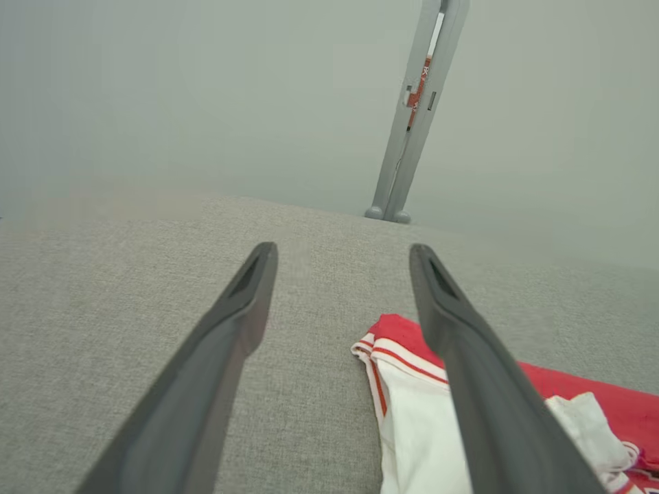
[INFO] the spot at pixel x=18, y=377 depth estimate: 19.3 centimetres
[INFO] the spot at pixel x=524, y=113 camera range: 65.4 centimetres
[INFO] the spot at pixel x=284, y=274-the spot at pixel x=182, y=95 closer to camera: the spot at pixel x=284, y=274
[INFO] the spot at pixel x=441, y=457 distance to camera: 16.3 centimetres
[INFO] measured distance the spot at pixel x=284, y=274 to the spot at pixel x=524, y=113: 62.9 centimetres
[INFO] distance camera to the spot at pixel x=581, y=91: 63.0 centimetres
